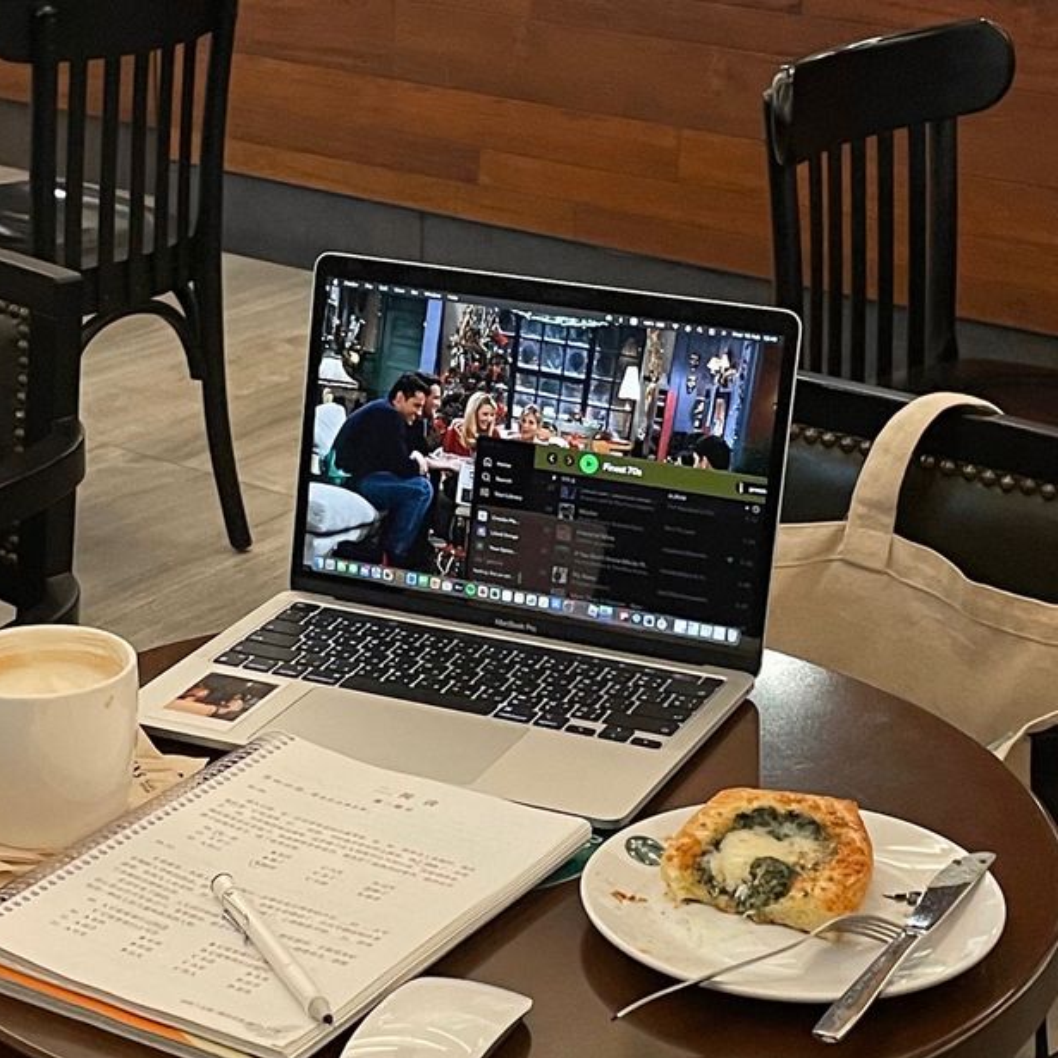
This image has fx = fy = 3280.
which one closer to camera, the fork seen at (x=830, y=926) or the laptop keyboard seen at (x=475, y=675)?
It looks like the fork is nearer.
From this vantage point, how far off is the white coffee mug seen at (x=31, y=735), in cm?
162.1 centimetres, roughly.
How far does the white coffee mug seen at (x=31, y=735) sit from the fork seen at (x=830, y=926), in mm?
~402 millimetres
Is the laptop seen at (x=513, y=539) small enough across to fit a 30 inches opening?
yes
